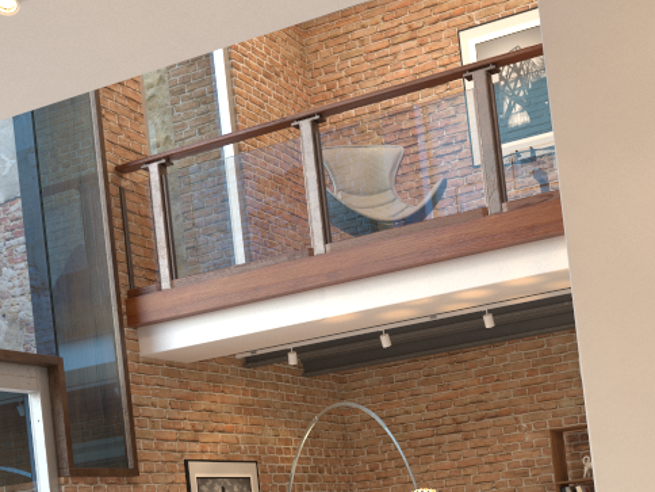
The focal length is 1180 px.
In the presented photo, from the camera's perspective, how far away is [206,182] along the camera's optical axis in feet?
26.1

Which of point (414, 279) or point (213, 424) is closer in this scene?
point (414, 279)

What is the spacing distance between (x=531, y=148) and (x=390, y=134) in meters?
0.91

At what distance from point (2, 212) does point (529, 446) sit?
178 inches

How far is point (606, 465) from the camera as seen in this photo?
254 cm

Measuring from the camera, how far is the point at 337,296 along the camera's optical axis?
7395 millimetres

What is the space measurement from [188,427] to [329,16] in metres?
4.47

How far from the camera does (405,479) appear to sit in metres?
10.1

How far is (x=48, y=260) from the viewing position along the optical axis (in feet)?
24.4

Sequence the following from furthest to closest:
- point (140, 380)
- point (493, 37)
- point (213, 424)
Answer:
point (493, 37) > point (213, 424) > point (140, 380)

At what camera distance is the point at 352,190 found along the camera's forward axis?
7440mm

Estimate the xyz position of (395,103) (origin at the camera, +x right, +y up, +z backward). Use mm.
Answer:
(606, 1205, -10744)

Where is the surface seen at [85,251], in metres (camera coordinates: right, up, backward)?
(-1.52, -0.05, -7.78)

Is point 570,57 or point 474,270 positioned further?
point 474,270

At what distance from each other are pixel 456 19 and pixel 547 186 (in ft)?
13.3

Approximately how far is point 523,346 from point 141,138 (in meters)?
3.46

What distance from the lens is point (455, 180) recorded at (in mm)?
7119

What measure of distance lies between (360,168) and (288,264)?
729 mm

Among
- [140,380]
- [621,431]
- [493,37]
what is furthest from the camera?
[493,37]

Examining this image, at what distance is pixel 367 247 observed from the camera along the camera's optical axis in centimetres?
723

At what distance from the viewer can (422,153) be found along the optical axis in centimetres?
725

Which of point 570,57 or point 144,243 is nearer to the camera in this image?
point 570,57

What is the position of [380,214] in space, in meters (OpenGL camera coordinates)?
(0.32, 0.18, -7.32)
